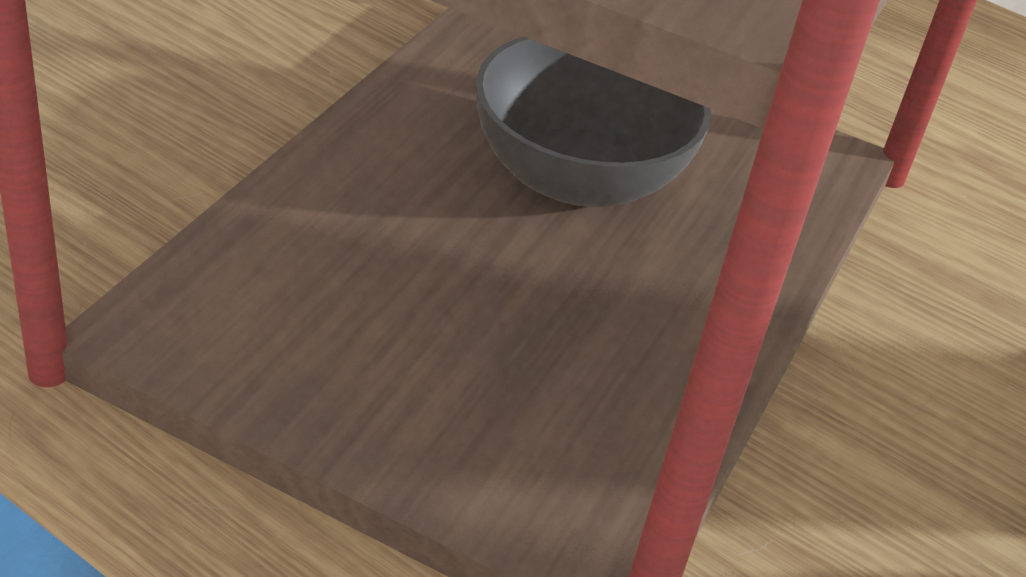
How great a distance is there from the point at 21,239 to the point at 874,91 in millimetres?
480

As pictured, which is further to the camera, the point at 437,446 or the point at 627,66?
the point at 437,446

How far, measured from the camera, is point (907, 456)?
1.854 feet

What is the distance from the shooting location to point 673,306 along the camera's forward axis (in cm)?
59.2

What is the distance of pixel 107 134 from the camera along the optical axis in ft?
2.154

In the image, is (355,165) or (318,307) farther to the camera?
(355,165)

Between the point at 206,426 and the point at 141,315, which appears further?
the point at 141,315

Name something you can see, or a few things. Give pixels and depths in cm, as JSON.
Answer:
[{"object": "bowl", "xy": [583, 126], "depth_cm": 67.3}]

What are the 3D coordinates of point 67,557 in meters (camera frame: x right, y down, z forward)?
(-0.423, 0.255, 1.313)

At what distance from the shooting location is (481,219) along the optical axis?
24.38 inches

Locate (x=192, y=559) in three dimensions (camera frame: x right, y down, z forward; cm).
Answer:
(-11.2, 9.5, 48.4)

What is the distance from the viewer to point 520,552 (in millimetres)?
485

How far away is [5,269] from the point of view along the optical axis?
22.83 inches

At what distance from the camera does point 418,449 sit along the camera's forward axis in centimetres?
51.4

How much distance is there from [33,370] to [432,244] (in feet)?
0.567

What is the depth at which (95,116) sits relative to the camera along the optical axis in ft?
2.185

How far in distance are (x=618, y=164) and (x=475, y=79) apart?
14.1 cm

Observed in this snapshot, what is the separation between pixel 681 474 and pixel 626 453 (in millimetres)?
130
